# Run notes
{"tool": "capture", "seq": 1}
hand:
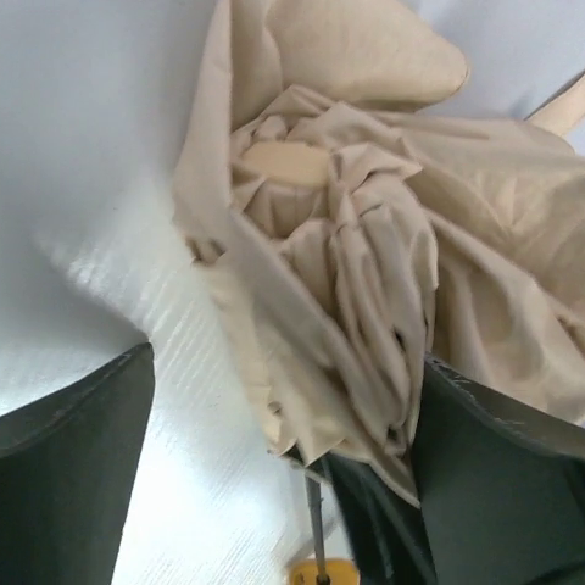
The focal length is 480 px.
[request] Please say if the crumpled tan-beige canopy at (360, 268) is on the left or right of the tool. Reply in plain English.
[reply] For the crumpled tan-beige canopy at (360, 268), it's right.
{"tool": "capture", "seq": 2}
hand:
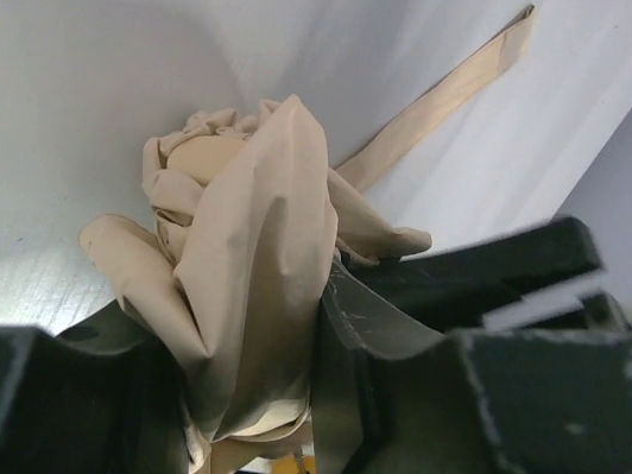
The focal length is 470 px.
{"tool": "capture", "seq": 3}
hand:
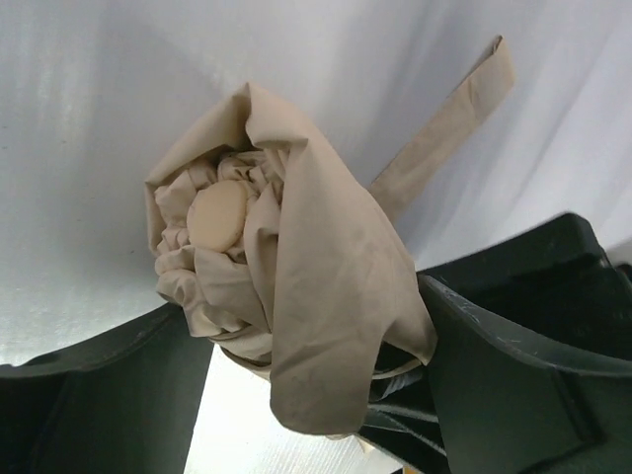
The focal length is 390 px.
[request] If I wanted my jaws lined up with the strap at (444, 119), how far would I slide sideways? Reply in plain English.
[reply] Probably 0.062 m to the right.
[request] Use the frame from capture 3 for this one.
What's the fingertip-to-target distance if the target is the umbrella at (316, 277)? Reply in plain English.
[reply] About 0.062 m.
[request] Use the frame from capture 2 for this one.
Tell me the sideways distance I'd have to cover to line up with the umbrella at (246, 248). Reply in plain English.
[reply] Roughly 0.001 m to the left.
